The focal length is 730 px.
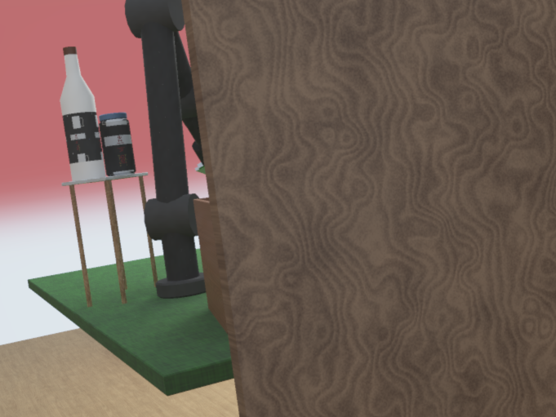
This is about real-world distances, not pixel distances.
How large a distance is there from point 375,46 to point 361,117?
0.259 feet

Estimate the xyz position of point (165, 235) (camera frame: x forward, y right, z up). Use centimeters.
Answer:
(163.9, -25.4, -6.1)

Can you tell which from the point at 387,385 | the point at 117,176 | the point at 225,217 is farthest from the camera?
the point at 117,176

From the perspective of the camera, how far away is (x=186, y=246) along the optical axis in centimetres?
164.1

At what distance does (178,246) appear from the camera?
1.634 m

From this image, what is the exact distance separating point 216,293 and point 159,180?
0.455 metres

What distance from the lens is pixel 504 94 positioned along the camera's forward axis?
848 millimetres

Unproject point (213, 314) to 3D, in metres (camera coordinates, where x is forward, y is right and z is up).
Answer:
(1.374, -0.122, -0.201)

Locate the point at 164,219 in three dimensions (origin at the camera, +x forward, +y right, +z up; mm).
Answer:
(1620, -253, -26)

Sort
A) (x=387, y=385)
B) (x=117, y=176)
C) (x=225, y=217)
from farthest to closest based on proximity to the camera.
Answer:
(x=117, y=176)
(x=387, y=385)
(x=225, y=217)

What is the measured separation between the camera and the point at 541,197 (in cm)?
87.4

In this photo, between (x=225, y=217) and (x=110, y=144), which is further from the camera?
(x=110, y=144)

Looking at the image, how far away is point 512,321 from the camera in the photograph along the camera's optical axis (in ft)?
2.801

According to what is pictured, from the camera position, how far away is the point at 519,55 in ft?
2.815

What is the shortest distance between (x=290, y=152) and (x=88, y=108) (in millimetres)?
1022

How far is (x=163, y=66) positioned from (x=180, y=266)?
455mm

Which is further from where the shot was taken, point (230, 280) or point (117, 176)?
point (117, 176)

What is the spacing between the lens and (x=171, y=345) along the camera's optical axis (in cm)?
117.4

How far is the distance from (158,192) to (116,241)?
0.145 m

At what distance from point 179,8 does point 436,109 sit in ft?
3.412

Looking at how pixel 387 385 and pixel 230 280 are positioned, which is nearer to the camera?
pixel 230 280

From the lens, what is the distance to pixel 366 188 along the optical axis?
30.13 inches

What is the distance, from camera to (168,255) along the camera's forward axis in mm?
1642
